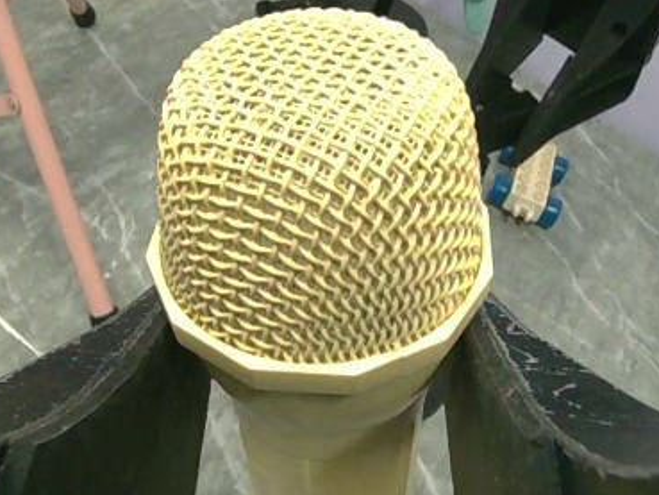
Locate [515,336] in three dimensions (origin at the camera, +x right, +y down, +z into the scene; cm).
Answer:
(2.6, 1.2, 10.6)

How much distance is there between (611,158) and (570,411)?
0.745 m

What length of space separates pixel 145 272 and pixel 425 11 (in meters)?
0.513

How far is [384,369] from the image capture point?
0.331 ft

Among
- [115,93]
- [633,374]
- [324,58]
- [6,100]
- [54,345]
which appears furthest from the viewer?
[115,93]

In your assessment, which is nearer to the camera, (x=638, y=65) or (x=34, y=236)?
(x=638, y=65)

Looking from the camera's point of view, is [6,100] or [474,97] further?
[6,100]

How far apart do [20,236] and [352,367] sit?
46.8cm

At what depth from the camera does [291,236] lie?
0.091 m

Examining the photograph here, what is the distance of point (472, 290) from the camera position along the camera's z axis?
10.9 cm

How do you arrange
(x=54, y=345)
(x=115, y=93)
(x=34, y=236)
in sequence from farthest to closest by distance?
(x=115, y=93) > (x=34, y=236) > (x=54, y=345)

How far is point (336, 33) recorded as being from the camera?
0.319ft

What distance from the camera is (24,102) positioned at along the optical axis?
1.355ft

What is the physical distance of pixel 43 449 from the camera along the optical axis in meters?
0.070

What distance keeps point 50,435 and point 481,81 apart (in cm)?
33.5

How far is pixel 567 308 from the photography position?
1.999ft

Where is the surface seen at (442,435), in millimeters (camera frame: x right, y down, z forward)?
(73, 119, 499)

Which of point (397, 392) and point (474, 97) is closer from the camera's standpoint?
point (397, 392)

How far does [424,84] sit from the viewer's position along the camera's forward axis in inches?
3.69

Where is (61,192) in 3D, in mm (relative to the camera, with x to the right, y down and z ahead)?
(-148, -31, 434)

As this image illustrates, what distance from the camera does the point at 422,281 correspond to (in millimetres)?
98

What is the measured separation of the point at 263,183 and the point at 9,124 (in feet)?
1.816

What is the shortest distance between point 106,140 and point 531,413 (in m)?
0.562
